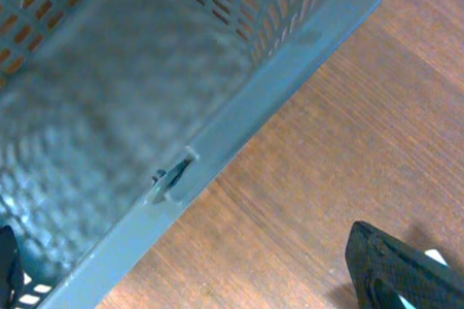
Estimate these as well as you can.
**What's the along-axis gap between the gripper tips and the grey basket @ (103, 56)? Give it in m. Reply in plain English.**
Roughly 0.334 m.

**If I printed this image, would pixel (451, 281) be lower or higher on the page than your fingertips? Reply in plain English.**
Pixel (451, 281) is lower in the image.

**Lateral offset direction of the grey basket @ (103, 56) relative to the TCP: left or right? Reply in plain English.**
Left, as far as I can tell.

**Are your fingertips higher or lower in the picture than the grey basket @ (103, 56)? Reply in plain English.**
In the picture, the fingertips appear lower than the grey basket @ (103, 56).

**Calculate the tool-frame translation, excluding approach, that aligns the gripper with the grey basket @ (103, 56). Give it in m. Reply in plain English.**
Move 0.101 m left and 0.033 m down.

